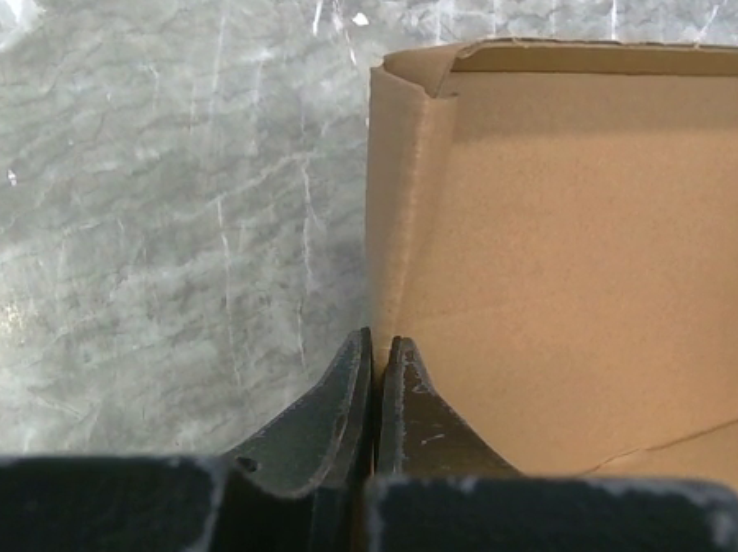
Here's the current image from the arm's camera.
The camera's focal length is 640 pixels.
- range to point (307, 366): 22.3 cm
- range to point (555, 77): 15.8 cm
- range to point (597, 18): 32.3 cm
